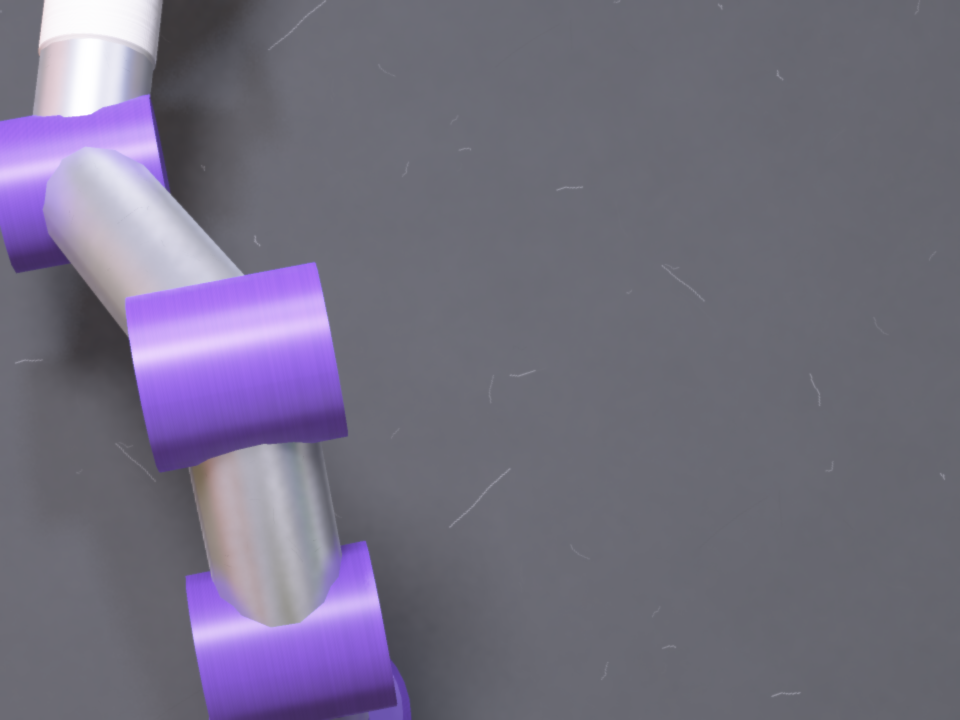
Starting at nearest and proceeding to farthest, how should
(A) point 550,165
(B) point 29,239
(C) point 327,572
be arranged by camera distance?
1. (C) point 327,572
2. (B) point 29,239
3. (A) point 550,165

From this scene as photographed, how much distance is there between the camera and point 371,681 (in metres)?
1.172

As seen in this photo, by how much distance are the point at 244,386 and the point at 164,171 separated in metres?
0.278

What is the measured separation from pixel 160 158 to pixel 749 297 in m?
0.352

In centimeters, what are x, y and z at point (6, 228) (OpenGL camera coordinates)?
(-24.4, 6.8, -130.4)

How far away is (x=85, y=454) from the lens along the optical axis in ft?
4.633

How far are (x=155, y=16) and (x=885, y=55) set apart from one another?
1.463 ft

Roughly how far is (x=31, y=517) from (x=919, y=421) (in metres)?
0.496

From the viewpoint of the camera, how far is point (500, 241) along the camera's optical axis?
1.467 metres

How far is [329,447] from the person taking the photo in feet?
4.634

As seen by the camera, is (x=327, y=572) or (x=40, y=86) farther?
(x=40, y=86)

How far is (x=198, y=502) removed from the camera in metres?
1.159

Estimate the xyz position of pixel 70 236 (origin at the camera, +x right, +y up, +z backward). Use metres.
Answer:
(-0.204, 0.062, -1.263)

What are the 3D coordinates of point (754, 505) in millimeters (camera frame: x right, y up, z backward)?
(151, -80, -1395)

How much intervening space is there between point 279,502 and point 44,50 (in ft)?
1.114

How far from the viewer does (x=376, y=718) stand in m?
1.309

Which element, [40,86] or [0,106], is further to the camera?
[0,106]

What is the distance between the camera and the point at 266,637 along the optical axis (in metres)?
1.162

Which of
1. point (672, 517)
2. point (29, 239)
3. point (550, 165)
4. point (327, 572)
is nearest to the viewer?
point (327, 572)

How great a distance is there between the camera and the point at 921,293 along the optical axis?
1.450m

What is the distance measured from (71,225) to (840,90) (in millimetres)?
494

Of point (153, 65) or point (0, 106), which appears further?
point (0, 106)

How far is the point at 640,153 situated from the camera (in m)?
1.491
